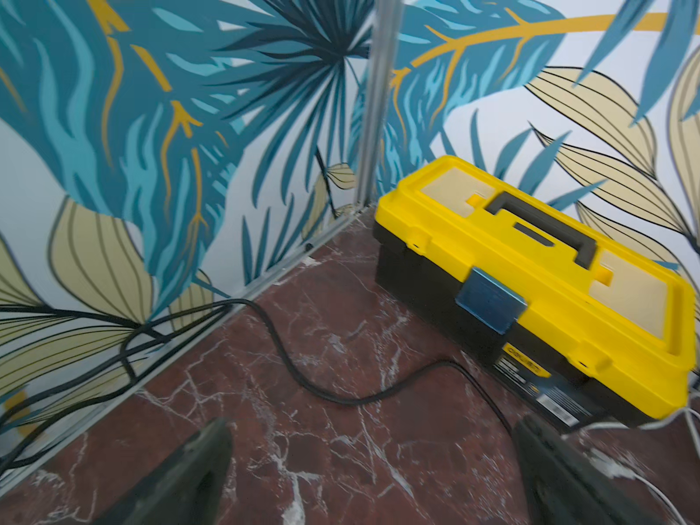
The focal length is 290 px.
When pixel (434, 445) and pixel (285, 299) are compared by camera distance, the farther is pixel (285, 299).
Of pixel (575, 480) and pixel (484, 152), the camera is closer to pixel (575, 480).
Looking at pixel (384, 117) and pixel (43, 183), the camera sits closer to pixel (43, 183).
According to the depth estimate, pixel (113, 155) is 283 millimeters from the camera.
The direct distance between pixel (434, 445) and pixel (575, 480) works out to 319 millimeters.
